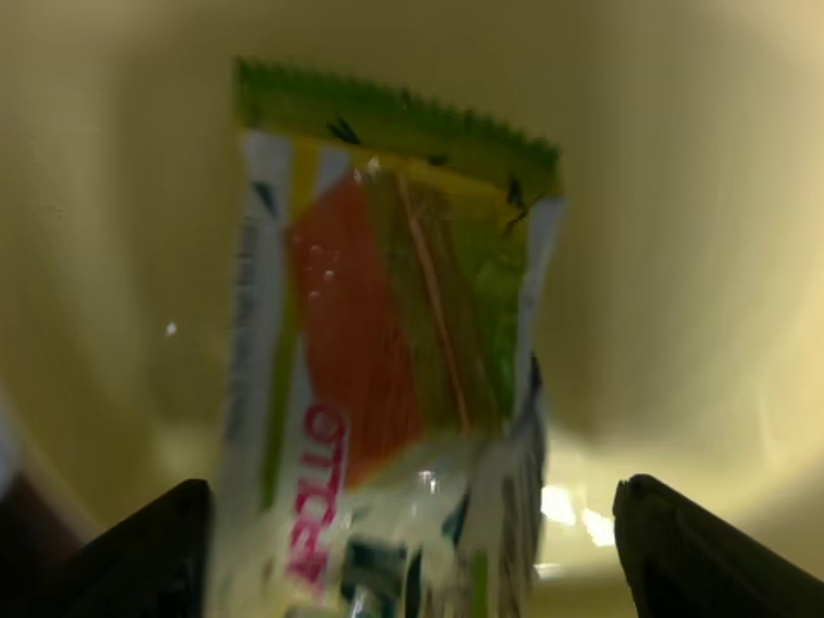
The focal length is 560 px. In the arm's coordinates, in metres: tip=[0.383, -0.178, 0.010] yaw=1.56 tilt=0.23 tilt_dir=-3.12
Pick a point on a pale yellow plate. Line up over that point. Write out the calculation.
Pale yellow plate: at (749, 119)
Spot straight below the gripper: (406, 506)
Error right in the picture ≈ 0.054 m
Error up in the picture ≈ 0.065 m
Picture right, in the arm's axes = (cos(yaw), sin(yaw)) = (cos(1.56), sin(1.56)) = (0.011, 1.000)
Picture up, in the arm's axes = (-sin(yaw), cos(yaw)) = (-1.000, 0.011)
Move = error right × picture right + error up × picture up = 0.054 × (0.011, 1.000) + 0.065 × (-1.000, 0.011) = (-0.064, 0.055) m
Target = tip + move = (0.383, -0.178) + (-0.064, 0.055) = (0.319, -0.123) m
Distance to move = √((-0.064)² + 0.055²) = 0.084 m
Lined up before the move (within 0.02 m)? 0.084 ≥ 0.02, so no
